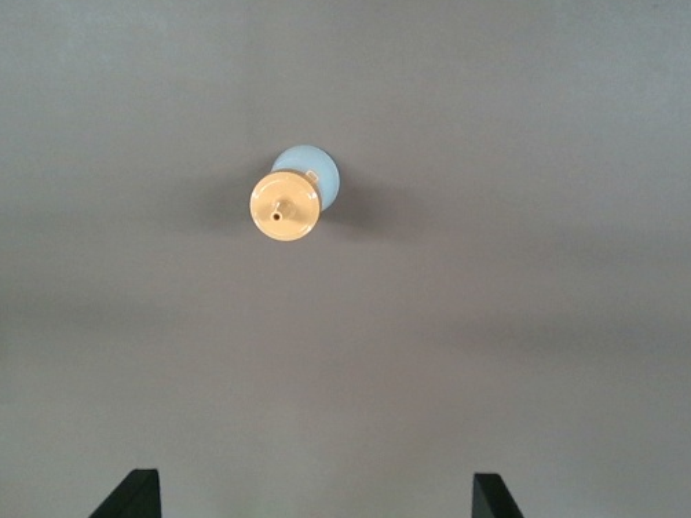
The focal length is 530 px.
Relative to the camera, the surface at (226, 339) sits at a depth of 0.611 m.
In this image, the depth of the surface at (216, 188) is roughly 0.565 m.
The surface at (485, 382) sits 0.617 m from the camera.
The camera sees the surface at (44, 233) at a depth of 0.583 m.
Along the camera's viewing axis, the surface at (47, 305) is 0.606 m out.
